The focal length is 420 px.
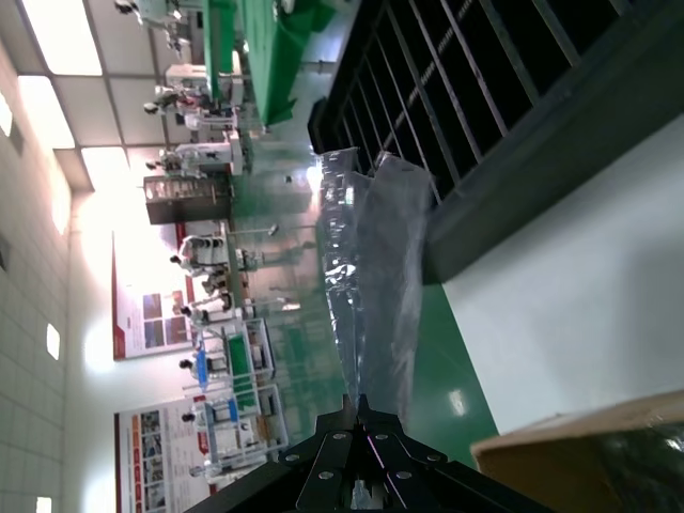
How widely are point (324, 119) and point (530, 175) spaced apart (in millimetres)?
406

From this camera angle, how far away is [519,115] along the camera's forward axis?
0.361 meters

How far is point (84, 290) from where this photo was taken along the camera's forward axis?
690.0cm

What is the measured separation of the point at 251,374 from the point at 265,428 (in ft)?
2.674

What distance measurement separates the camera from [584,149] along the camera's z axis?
35.4cm

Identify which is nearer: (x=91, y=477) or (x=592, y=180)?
(x=592, y=180)

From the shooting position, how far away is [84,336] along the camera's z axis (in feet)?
21.834

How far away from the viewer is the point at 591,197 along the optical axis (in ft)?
1.391

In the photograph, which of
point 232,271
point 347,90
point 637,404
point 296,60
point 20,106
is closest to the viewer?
point 637,404

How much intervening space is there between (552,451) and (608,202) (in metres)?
0.249

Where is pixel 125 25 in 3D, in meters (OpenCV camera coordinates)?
(-2.869, -3.081, 5.571)

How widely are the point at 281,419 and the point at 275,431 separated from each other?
0.729ft

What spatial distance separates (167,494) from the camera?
6.133 meters

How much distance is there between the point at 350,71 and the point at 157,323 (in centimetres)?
696.3

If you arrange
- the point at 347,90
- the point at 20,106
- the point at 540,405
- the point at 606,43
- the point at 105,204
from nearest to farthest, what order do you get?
the point at 606,43, the point at 540,405, the point at 347,90, the point at 20,106, the point at 105,204

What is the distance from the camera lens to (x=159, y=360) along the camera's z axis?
6.683 meters

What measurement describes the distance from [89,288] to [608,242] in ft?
25.859

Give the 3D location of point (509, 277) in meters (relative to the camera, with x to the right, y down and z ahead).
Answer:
(0.222, 0.030, 0.546)

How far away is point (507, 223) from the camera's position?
19.12 inches

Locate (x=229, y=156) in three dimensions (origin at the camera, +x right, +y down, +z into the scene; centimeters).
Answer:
(-157.5, -140.4, 600.8)

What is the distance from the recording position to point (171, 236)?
723.8 centimetres

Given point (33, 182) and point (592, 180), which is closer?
point (592, 180)

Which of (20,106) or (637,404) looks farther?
(20,106)
